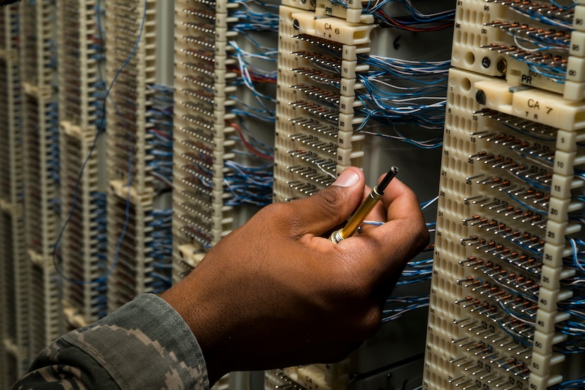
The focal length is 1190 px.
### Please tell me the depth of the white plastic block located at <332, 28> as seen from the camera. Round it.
I'd say 0.85 m.

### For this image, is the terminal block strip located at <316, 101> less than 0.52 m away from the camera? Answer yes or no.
No.

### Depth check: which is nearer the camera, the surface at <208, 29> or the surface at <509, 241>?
That would be the surface at <509, 241>.

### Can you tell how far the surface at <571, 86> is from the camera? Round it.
About 0.70 m from the camera.

